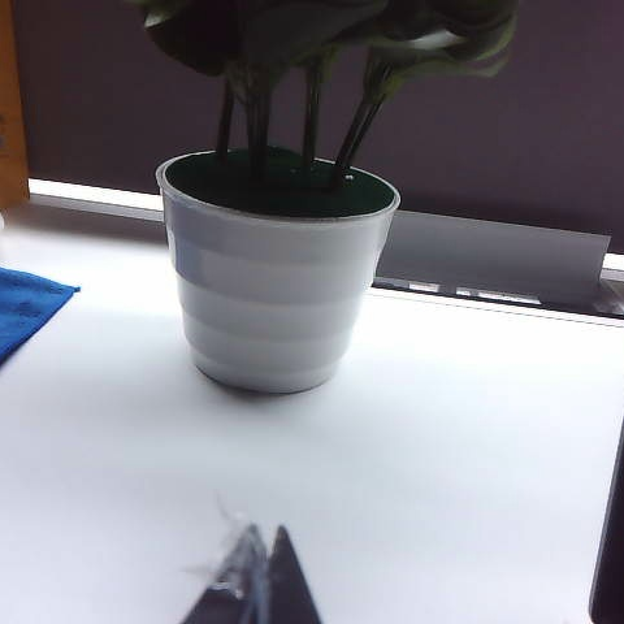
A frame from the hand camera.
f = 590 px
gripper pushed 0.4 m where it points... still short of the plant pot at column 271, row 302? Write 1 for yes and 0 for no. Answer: 0
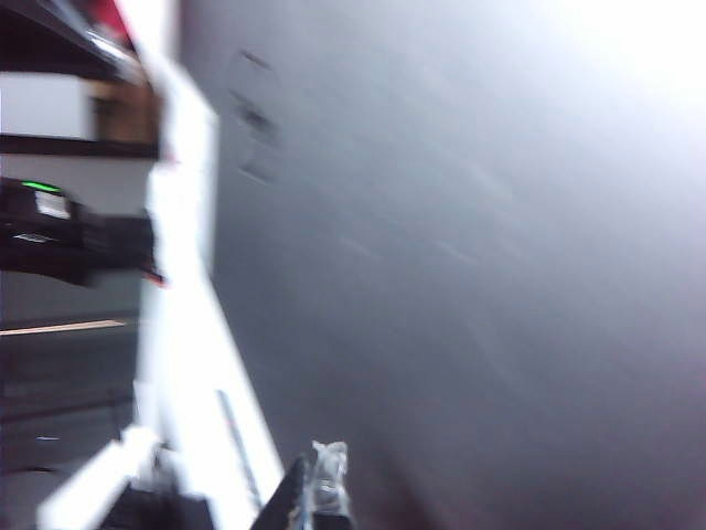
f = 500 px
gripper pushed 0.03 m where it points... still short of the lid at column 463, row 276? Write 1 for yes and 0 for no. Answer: 1
